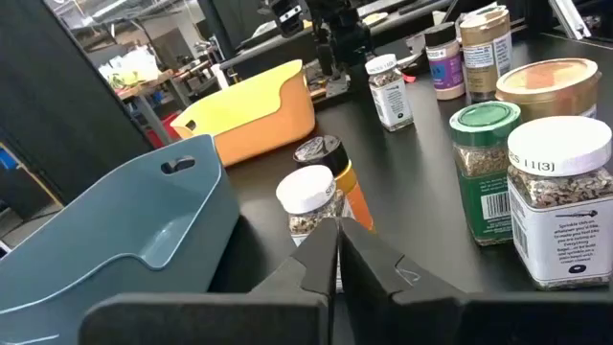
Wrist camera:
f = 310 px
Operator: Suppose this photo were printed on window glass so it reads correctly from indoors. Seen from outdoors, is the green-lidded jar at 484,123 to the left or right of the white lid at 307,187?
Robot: Left
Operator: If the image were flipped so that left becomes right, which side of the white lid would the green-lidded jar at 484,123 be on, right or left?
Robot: Left
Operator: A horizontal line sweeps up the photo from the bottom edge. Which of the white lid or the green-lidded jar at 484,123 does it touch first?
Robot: The white lid
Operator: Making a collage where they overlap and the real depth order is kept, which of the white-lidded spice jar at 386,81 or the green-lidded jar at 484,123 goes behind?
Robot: The white-lidded spice jar
